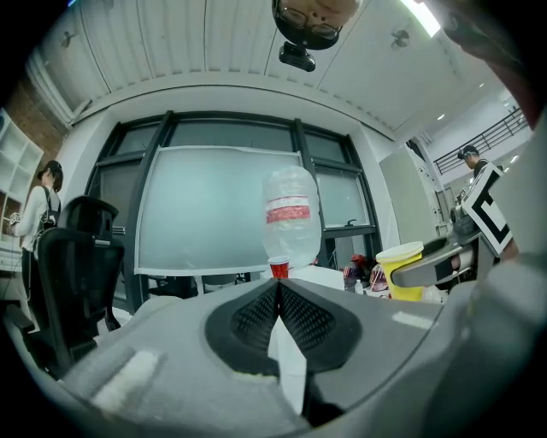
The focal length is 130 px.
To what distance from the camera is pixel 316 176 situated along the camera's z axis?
142.0 cm

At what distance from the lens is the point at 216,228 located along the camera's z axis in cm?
103.6

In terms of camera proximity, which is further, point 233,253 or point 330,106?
point 330,106

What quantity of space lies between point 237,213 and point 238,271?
0.498 meters

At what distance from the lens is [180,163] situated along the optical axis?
1.069 m

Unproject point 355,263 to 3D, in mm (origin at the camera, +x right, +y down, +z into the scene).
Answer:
(1062, 625, 1469)

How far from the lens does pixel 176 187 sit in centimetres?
101.1

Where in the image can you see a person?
[38,215]

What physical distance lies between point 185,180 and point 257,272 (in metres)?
1.071

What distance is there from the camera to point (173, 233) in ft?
3.038

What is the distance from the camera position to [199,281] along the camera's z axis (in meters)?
1.509

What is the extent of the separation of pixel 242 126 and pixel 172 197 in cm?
123.2

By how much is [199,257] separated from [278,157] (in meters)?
1.262

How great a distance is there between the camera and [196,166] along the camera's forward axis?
1106 millimetres

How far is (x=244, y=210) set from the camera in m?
1.131

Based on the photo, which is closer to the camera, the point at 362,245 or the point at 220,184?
the point at 220,184

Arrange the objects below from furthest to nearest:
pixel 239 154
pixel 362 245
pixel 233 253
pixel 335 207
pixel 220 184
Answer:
pixel 362 245, pixel 335 207, pixel 239 154, pixel 220 184, pixel 233 253

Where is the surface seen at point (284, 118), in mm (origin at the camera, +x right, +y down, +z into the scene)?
(129, -1325, 1504)
